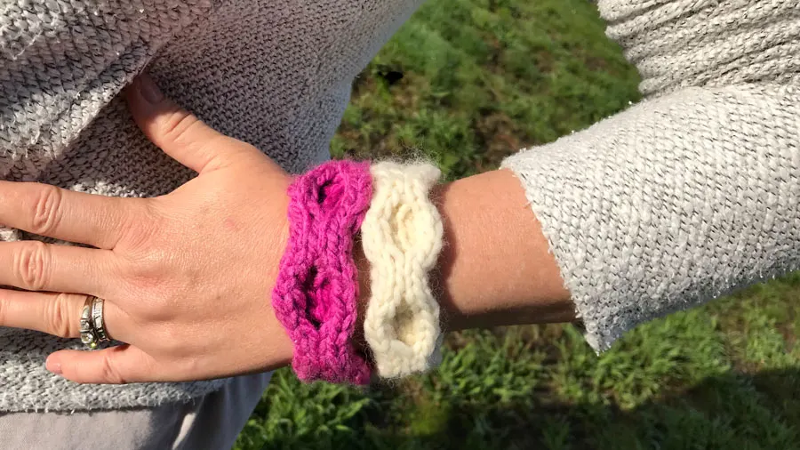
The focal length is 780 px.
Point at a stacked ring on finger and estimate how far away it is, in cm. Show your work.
Location: (92, 323)
Edge pixels: (92, 295), (93, 348)
Size in pixels = sqrt((93 - 92)**2 + (348 - 295)**2) = 53 px
Physical size ~ 2.1 cm
Distance from the camera = focal length * physical size / size in pixels = 780 * 2.1 / 53 = 30.9 cm
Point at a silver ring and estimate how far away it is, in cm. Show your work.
Location: (88, 325)
Edge pixels: (86, 299), (90, 348)
Size in pixels = sqrt((90 - 86)**2 + (348 - 299)**2) = 49 px
Physical size ~ 2.0 cm
Distance from the camera = focal length * physical size / size in pixels = 780 * 2.0 / 49 = 31.8 cm
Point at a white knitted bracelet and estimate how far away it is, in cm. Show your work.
Location: (402, 269)
Edge pixels: (402, 165), (402, 375)
Size in pixels = 375 - 165 = 210 px
Physical size ~ 7.7 cm
Distance from the camera = focal length * physical size / size in pixels = 780 * 7.7 / 210 = 28.6 cm
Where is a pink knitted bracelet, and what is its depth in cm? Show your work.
Location: (324, 271)
Edge pixels: (320, 378), (329, 163)
Size in pixels = sqrt((329 - 320)**2 + (378 - 163)**2) = 215 px
Physical size ~ 7.9 cm
Distance from the camera = focal length * physical size / size in pixels = 780 * 7.9 / 215 = 28.7 cm
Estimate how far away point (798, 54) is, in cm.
27.7
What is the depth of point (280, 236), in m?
0.29
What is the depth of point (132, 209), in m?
0.30
